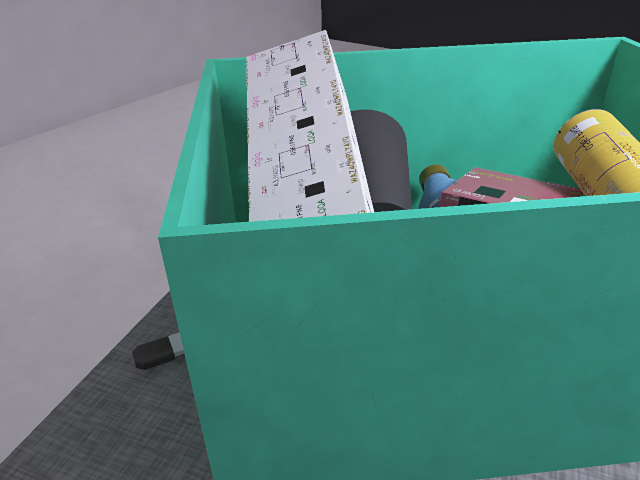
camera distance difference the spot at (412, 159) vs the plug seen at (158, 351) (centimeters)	8.8
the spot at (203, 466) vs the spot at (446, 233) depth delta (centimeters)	13.3
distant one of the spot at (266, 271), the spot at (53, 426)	spot at (53, 426)
